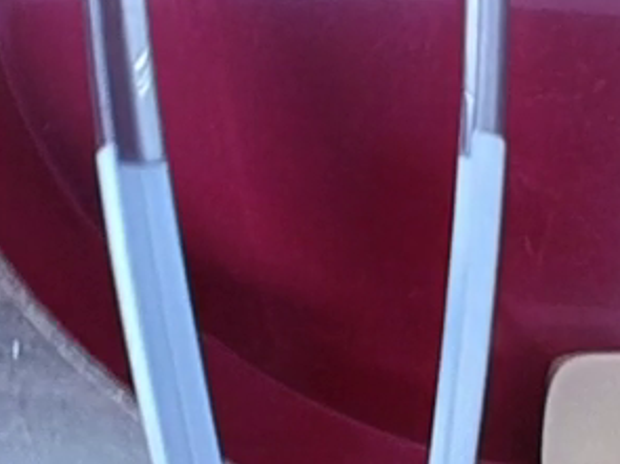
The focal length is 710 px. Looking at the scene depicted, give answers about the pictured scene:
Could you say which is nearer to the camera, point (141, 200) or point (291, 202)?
point (141, 200)

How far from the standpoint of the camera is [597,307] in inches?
4.84

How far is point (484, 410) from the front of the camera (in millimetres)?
126

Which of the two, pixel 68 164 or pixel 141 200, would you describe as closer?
pixel 141 200

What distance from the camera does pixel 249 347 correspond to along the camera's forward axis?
0.430 feet

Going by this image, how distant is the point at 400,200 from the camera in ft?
0.418

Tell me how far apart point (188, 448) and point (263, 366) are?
1.42 inches

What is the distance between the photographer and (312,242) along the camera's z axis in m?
0.130

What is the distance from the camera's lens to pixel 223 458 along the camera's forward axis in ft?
0.356

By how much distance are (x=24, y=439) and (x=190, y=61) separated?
8.8 centimetres

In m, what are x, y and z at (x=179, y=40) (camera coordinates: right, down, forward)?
(-0.025, -0.037, 0.132)

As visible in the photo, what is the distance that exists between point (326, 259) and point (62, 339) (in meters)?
0.049

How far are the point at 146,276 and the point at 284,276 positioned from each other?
0.040 meters

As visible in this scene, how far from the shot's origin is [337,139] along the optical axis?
0.422ft

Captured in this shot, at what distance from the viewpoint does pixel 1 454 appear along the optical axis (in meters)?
0.144

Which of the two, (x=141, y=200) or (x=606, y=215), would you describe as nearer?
(x=141, y=200)

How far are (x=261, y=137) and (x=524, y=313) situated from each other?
0.190 feet

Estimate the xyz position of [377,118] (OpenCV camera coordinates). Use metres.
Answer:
(0.012, -0.020, 0.128)

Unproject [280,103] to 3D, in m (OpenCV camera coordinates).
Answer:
(-0.005, -0.024, 0.130)

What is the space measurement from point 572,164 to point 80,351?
0.299 ft

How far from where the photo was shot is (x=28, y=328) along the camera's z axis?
0.142 metres
